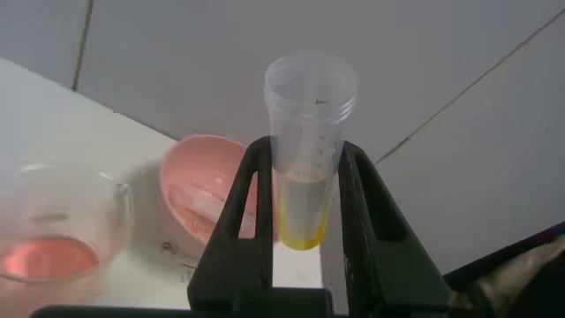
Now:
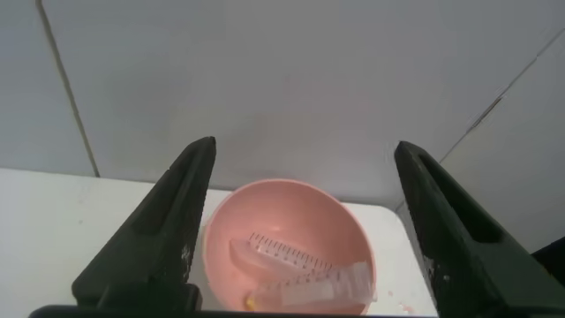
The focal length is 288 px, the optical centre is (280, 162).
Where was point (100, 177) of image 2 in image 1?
[74, 90]
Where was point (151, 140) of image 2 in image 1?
[139, 74]
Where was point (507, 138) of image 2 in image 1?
[407, 174]
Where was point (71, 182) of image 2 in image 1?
[45, 83]
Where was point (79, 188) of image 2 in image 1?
[52, 91]
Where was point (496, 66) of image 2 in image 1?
[409, 113]
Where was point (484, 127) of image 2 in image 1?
[393, 159]
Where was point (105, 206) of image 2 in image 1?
[72, 114]
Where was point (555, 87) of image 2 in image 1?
[442, 145]
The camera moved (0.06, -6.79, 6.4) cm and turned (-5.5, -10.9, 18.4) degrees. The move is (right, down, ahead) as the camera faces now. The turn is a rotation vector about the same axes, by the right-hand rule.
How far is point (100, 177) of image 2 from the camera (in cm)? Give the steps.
In image 1: (74, 90)
Lens distortion: small
With the camera's turn undone = (74, 90) rotated by (5.5, 10.9, -18.4) degrees = (130, 125)
Parallax in y = 125 - 177 = -52 px
Pixels from centre = 125 - 162 = -37 px
Depth = (focal length * move down - pixels from centre * move ahead) / parallax = (288 * (-6.79) - (-37) * 6.4) / (-52) = (-1955.52 - (-236.8)) / (-52) = -1718.72 / (-52) = 33.1 cm
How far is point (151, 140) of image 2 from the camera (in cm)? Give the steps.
In image 1: (139, 74)
Lens distortion: small
With the camera's turn undone = (139, 74) rotated by (5.5, 10.9, -18.4) degrees = (175, 90)
Parallax in y = 90 - 140 = -50 px
Pixels from centre = 90 - 162 = -72 px
Depth = (focal length * move down - pixels from centre * move ahead) / parallax = (288 * (-6.79) - (-72) * 6.4) / (-50) = (-1955.52 - (-460.8)) / (-50) = -1494.72 / (-50) = 29.9 cm
